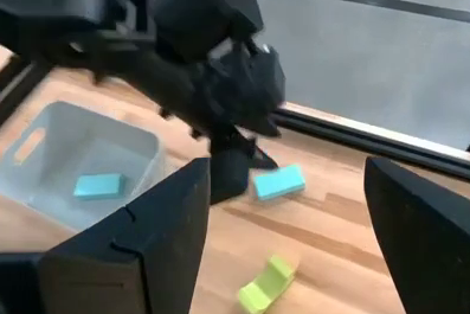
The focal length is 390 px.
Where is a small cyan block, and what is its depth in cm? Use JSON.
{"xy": [278, 183], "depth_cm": 48.7}
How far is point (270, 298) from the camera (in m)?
0.414
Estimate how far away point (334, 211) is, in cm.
47.1
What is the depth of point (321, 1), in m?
2.010
